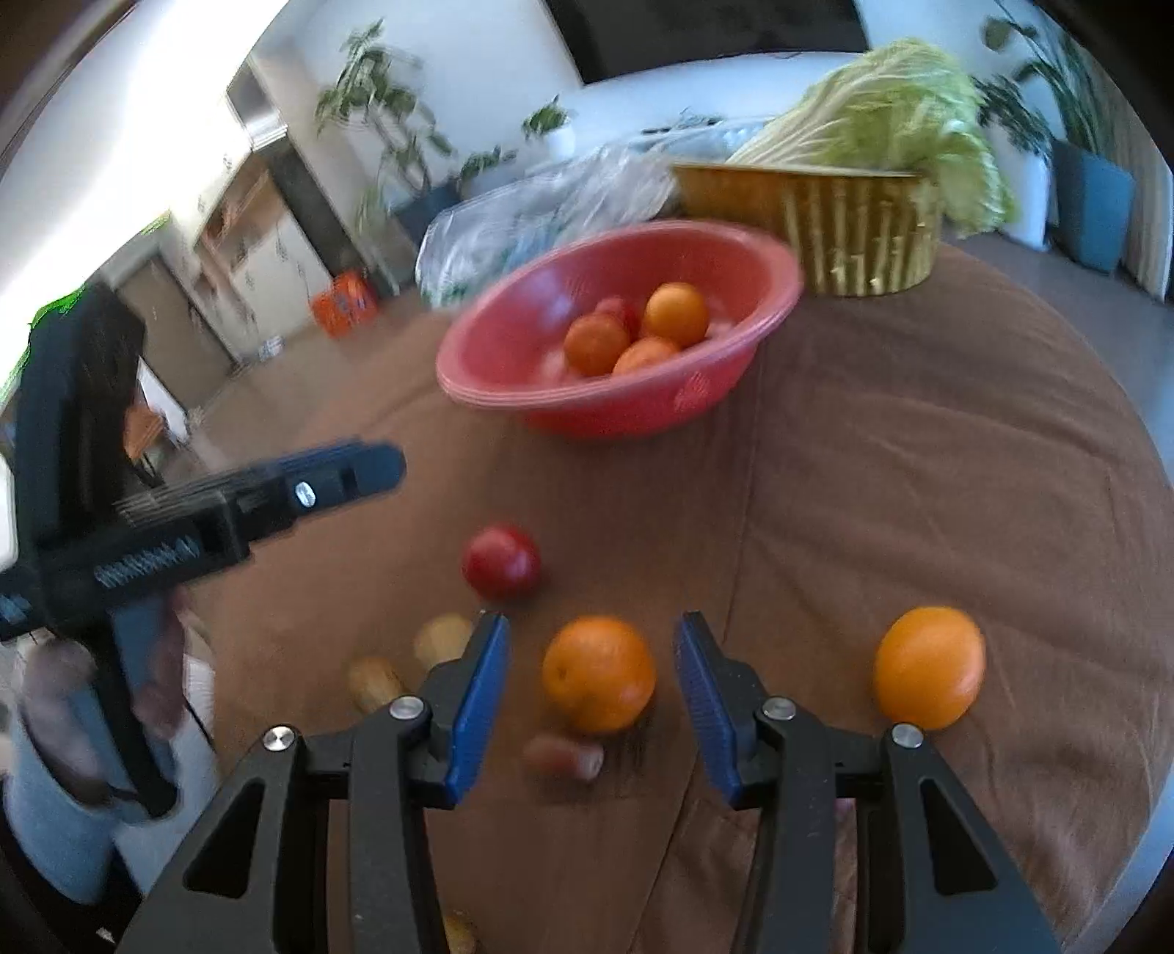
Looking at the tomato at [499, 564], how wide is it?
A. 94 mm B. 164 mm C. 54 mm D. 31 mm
D. 31 mm
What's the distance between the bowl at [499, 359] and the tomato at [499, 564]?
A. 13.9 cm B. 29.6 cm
A. 13.9 cm
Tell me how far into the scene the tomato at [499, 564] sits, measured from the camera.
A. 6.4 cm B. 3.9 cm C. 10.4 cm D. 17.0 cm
D. 17.0 cm
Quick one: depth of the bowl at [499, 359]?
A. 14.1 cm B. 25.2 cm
B. 25.2 cm
